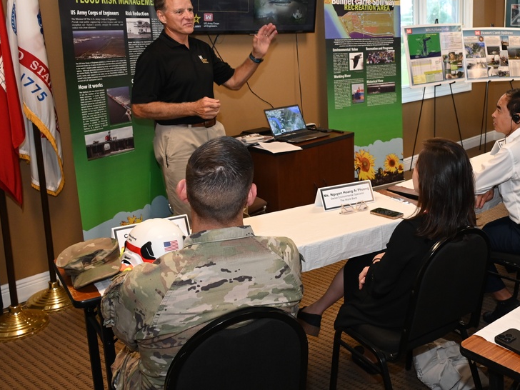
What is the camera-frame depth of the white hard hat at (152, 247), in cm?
175.0
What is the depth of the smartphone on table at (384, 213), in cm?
256.1
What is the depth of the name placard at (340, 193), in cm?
272.3
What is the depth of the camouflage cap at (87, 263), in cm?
188.8
